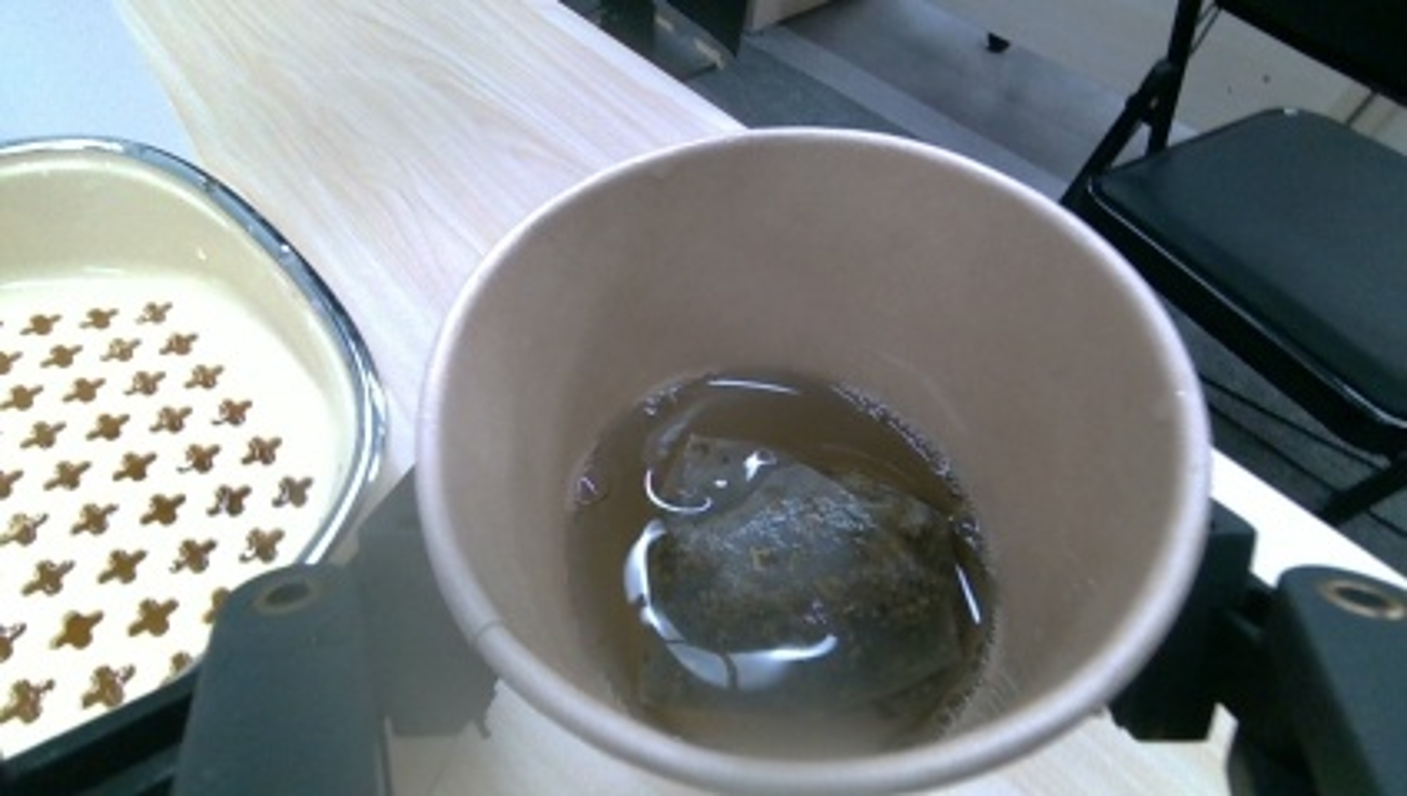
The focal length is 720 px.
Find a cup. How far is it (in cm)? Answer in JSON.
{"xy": [834, 257], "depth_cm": 10.4}
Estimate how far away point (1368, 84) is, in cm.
60.0
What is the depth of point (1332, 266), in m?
0.708
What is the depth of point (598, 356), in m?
0.104
